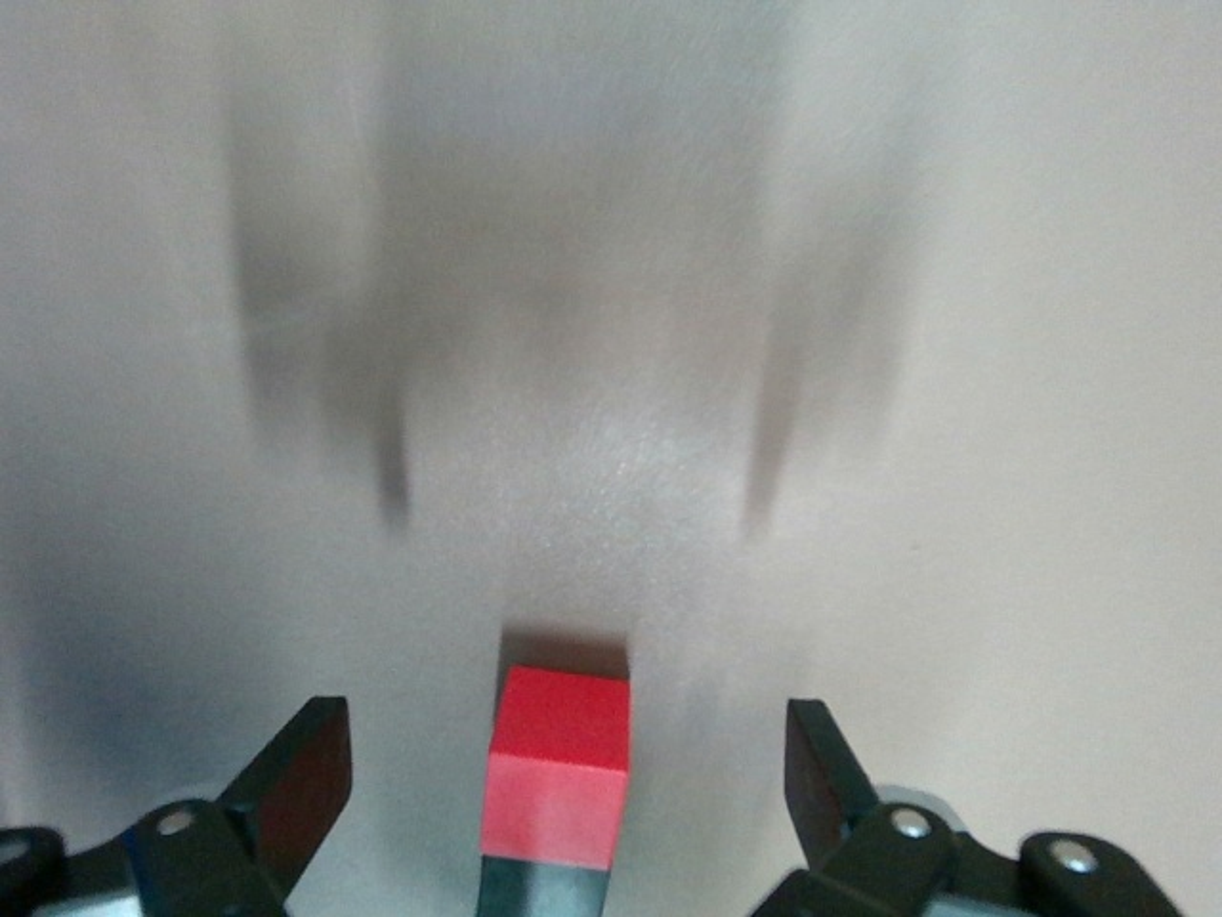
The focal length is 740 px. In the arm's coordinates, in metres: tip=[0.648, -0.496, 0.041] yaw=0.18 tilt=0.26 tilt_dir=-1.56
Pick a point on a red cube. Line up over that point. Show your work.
Red cube: at (560, 765)
Where the gripper would land: (572, 730)
Error right in the image ≈ -0.002 m
Error up in the image ≈ -0.005 m
Image right, in the arm's axes = (cos(yaw), sin(yaw)) = (cos(0.18), sin(0.18)) = (0.984, 0.179)
Image up, in the arm's axes = (-sin(yaw), cos(yaw)) = (-0.179, 0.984)
Move = error right · image right + error up · image up = -0.002 · (0.984, 0.179) + (-0.005) · (-0.179, 0.984) = (-0.001, -0.005) m
Target = tip + move = (0.648, -0.496) + (-0.001, -0.005) = (0.647, -0.501) m
Distance to move = √((-0.001)² + (-0.005)²) = 0.005 m
Lined up before moving (within 0.02 m)? 0.005 < 0.02, so yes
